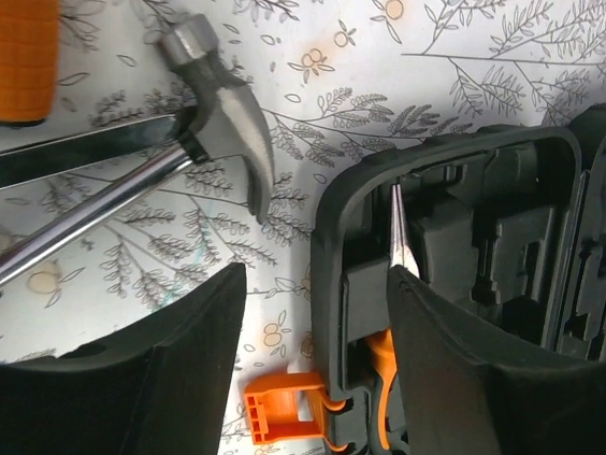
1. how far ahead along the gripper direction is the hammer at [217, 100]
A. 4 cm
B. 8 cm
C. 5 cm
A
2. In 3D, how far are the fingertips from the pliers at [398, 224]?
A. 3 cm
B. 24 cm
C. 11 cm
D. 5 cm
D
3. left shift needed to align gripper with the hammer at [217, 100]?
A. Yes
B. No
A
